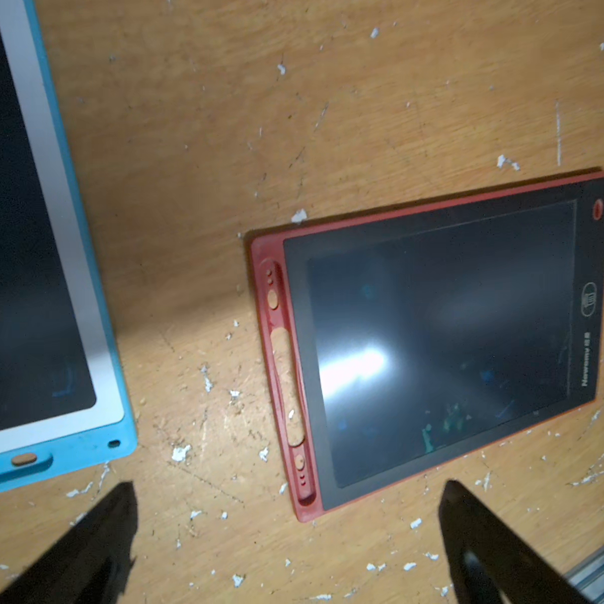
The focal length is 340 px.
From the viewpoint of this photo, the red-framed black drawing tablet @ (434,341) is 18.6 centimeters away.
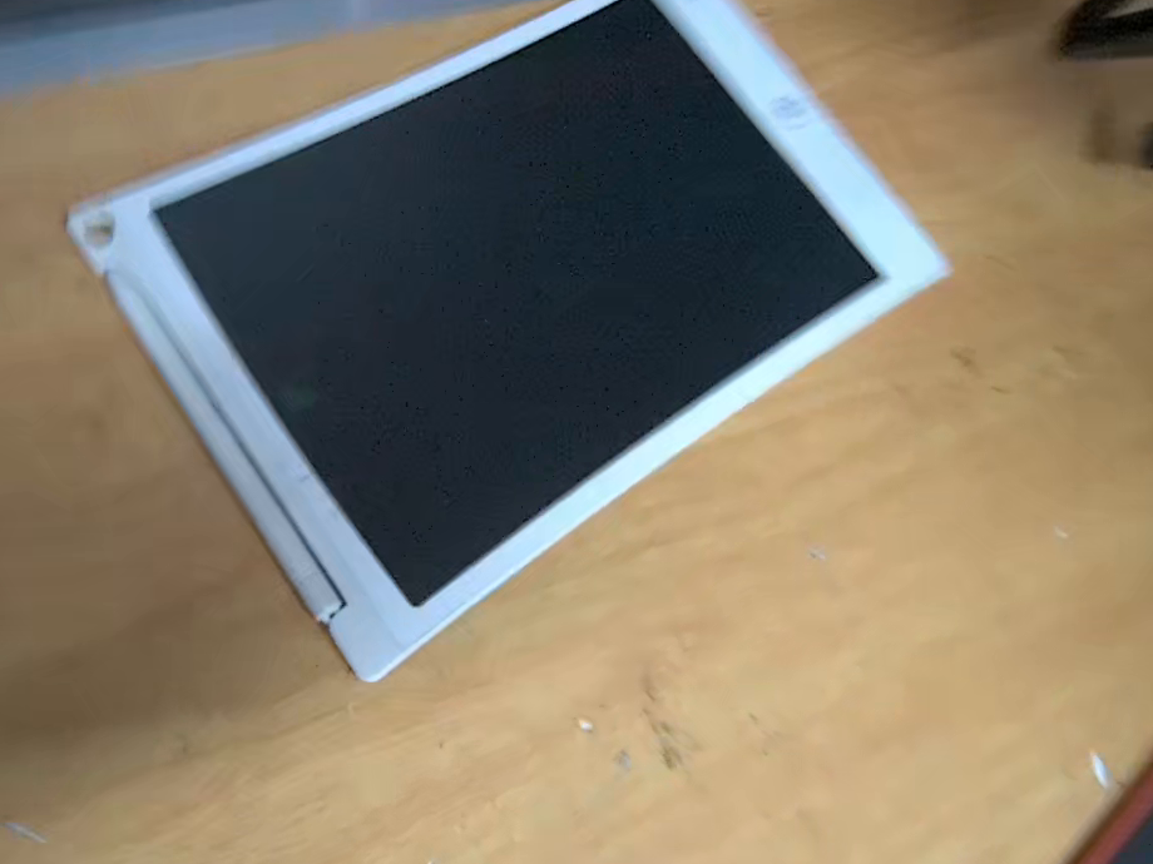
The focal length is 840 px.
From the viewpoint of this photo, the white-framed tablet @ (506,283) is 27.2 centimeters away.
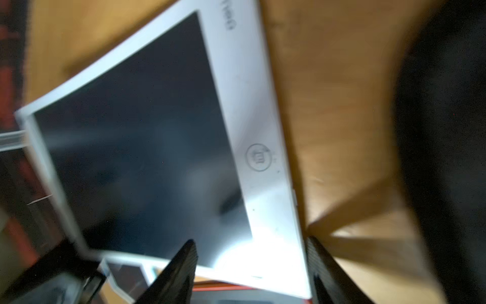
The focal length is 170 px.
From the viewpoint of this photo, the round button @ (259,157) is 8.9 centimeters away.
